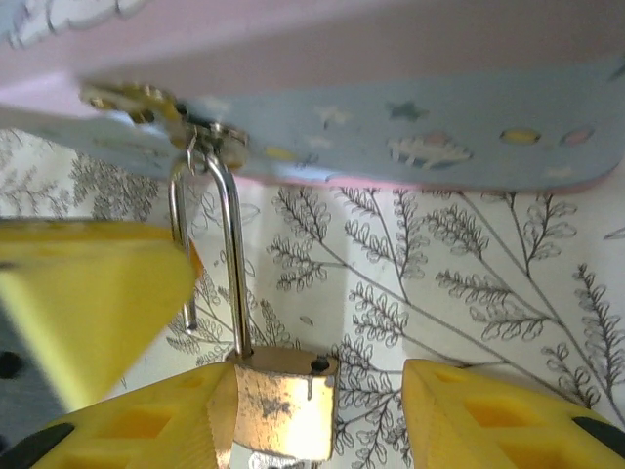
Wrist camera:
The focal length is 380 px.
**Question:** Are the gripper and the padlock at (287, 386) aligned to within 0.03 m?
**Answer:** yes

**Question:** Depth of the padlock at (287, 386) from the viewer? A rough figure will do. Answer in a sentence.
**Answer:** As far as I can tell, the padlock at (287, 386) is 0.10 m from the camera.

